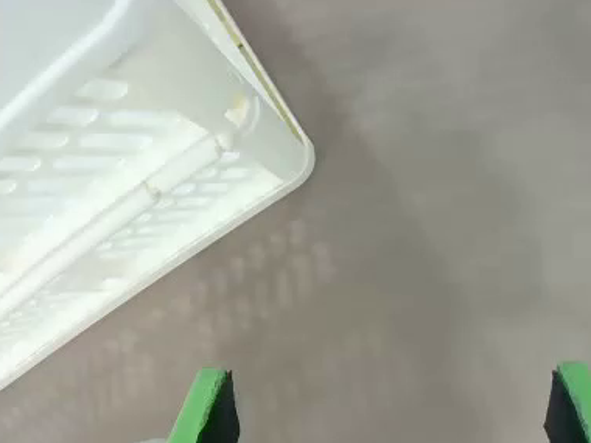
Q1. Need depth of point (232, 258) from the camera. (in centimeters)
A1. 27.0 cm

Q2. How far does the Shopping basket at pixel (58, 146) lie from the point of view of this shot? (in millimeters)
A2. 140 mm

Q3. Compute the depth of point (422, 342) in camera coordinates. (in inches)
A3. 9.5 in

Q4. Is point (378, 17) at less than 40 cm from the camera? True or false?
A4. True

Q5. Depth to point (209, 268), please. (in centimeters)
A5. 27.2 cm

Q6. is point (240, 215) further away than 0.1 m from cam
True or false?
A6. True

